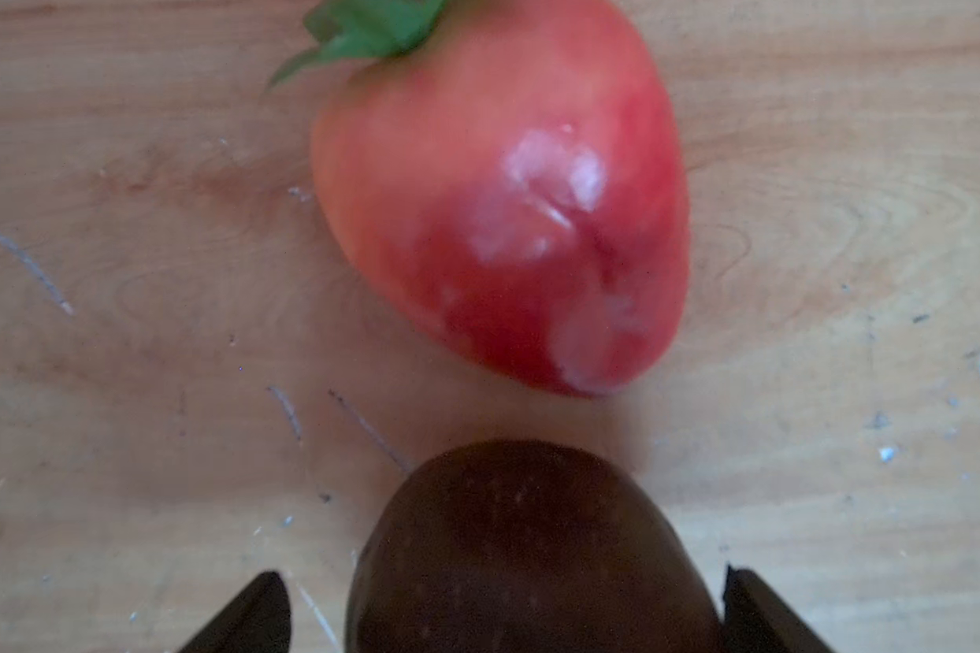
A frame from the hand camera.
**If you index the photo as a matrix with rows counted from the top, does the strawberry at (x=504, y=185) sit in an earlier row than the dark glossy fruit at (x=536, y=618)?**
yes

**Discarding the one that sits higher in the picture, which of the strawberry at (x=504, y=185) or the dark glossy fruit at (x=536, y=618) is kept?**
the dark glossy fruit

